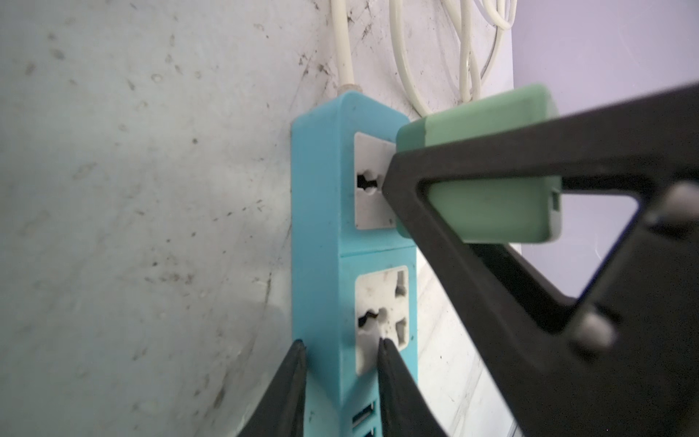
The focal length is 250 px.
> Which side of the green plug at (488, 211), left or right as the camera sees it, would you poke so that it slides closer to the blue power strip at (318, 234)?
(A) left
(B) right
B
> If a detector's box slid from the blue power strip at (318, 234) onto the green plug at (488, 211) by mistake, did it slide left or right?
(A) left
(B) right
B
